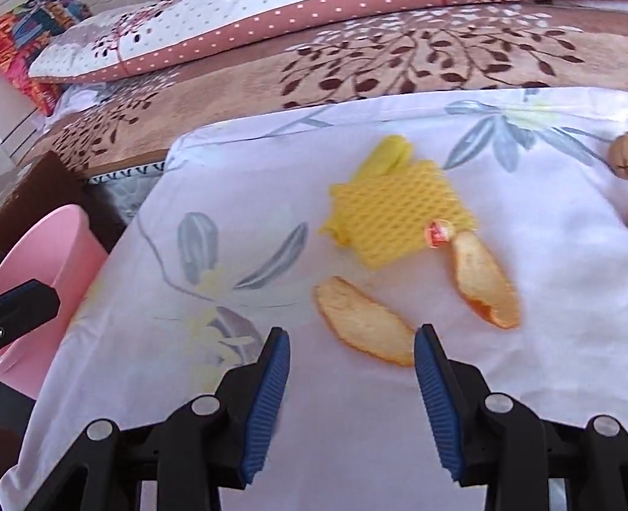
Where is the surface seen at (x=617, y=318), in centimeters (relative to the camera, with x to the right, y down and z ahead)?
(15.6, 3.5, 14.2)

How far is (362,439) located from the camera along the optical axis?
0.161 m

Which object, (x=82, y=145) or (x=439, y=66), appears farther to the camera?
(x=82, y=145)

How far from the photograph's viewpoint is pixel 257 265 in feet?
0.840

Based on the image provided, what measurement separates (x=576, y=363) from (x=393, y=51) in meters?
0.381

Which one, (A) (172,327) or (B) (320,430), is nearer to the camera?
(B) (320,430)

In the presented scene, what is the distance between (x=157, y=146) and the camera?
0.458m

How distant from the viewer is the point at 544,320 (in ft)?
0.532

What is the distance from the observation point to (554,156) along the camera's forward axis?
0.717 ft

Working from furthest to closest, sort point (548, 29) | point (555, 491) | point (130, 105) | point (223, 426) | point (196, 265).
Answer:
point (130, 105) > point (548, 29) > point (196, 265) > point (555, 491) > point (223, 426)

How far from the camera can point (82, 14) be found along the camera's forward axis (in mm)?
820

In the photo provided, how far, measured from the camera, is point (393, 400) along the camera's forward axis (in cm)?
16.8

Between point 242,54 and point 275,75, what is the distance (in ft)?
0.510

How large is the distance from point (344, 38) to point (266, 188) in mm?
288

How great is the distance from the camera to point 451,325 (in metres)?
0.182

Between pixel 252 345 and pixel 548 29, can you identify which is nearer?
pixel 252 345

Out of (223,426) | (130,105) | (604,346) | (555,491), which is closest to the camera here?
(223,426)

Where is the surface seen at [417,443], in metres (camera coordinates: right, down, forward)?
(0.046, 0.088, 0.151)

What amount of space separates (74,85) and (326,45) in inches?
30.71

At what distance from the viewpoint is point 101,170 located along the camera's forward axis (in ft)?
1.716

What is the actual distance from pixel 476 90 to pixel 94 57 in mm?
771

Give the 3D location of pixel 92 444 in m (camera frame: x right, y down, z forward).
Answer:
(-0.051, 0.042, 0.065)

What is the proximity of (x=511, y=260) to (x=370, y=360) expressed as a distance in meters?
0.099
